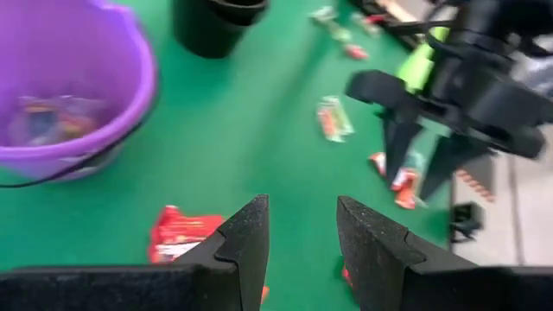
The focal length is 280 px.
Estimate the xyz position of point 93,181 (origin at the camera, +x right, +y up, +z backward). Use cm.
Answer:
(-20.3, -2.6, -30.4)

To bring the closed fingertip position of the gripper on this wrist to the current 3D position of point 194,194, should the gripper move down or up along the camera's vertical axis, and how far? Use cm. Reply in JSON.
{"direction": "down", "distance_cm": 2.6}

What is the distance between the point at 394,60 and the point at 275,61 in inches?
13.69

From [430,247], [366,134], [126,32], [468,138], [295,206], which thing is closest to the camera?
[430,247]

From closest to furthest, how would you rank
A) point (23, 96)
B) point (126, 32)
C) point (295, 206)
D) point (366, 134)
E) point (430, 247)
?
point (430, 247) → point (126, 32) → point (23, 96) → point (295, 206) → point (366, 134)

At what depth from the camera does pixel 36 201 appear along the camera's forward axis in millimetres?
276

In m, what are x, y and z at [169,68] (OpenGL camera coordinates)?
(-0.157, 0.129, -0.401)

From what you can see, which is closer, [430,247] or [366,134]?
[430,247]

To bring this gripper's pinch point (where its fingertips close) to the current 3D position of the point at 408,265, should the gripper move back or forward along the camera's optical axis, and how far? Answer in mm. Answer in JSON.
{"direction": "back", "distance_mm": 51}

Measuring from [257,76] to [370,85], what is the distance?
10.56 inches

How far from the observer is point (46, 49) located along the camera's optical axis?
0.271 m

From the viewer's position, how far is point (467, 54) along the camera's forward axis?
0.238 m

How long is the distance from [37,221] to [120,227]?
0.238ft

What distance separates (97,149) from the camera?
7.84 inches

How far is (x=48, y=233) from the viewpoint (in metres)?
0.270

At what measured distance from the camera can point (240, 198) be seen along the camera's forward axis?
0.370 metres

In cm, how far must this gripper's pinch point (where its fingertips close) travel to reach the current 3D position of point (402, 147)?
19.9

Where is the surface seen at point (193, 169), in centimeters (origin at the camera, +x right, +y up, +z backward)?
(-11.0, -1.5, -35.8)

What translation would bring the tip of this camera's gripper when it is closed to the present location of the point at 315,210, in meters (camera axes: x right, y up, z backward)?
(0.044, -0.058, -0.304)

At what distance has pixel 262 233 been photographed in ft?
0.267

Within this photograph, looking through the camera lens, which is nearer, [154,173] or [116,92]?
[116,92]

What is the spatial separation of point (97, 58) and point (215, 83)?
0.169m

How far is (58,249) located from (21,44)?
0.643ft

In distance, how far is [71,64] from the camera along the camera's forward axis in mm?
290

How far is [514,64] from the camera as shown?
24.3cm

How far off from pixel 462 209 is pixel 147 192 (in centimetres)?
53.4
